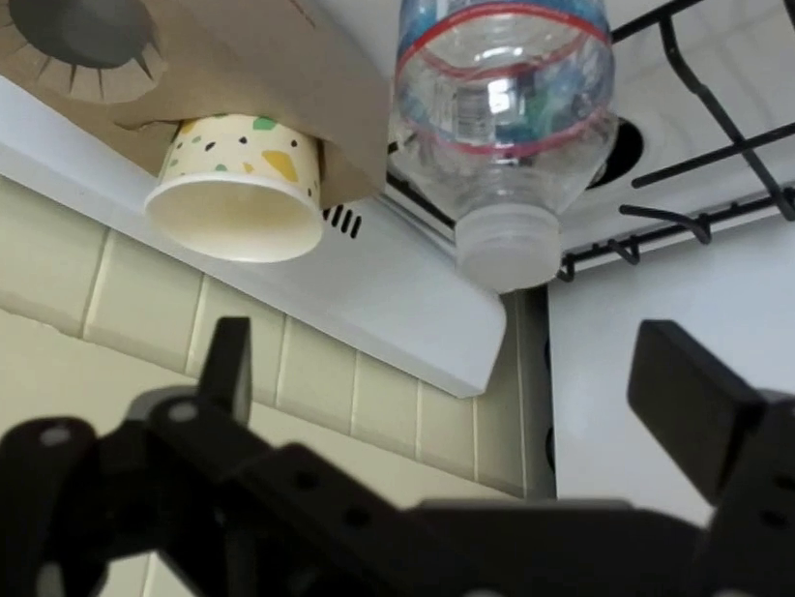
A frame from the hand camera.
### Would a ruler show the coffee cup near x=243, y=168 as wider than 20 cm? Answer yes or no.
No

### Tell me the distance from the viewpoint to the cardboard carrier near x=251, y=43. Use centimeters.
31.4 cm

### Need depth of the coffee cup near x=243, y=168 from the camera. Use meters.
0.323 m

